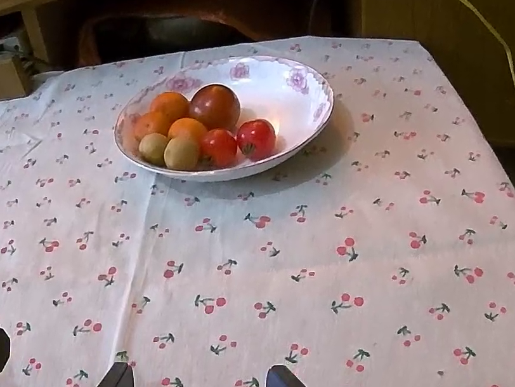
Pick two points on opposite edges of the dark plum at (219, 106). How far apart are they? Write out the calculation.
Physical span ~ 4.1 cm
Endpoints: (189, 105), (240, 107)
Span in the image = sqrt((240 - 189)**2 + (107 - 105)**2) = 51 px
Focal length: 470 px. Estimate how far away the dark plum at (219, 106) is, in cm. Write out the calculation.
Depth = focal length * physical span / span in the image = 470 * 4.1 / 51 = 37.8 cm
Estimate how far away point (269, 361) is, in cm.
24.6
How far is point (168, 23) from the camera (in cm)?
58.0
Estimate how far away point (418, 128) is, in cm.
35.5
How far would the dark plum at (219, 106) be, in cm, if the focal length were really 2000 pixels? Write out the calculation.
Depth = focal length * physical span / span in the image = 2000 * 4.1 / 51 = 160.8 cm
